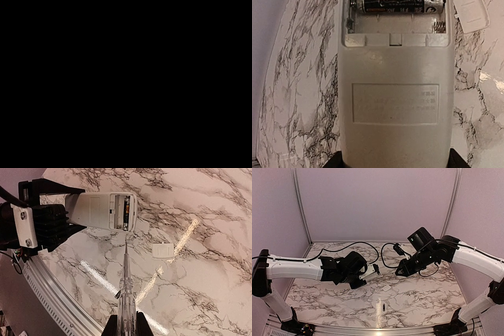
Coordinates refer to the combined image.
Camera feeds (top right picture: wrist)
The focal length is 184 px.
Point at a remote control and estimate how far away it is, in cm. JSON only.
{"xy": [395, 104], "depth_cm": 7.8}
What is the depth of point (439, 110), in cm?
7.7
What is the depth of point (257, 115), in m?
0.474
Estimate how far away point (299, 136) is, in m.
0.338
